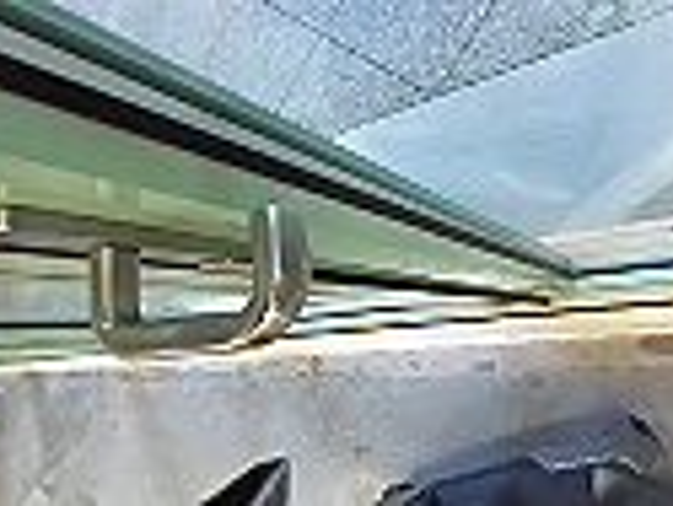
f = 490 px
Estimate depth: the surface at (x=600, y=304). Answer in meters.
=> 0.991 m from the camera.
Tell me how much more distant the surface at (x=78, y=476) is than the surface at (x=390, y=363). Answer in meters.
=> Something like 0.903 m.
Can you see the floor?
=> yes
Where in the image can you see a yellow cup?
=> I'd need a view that shows the yellow cup, and this one doesn't.
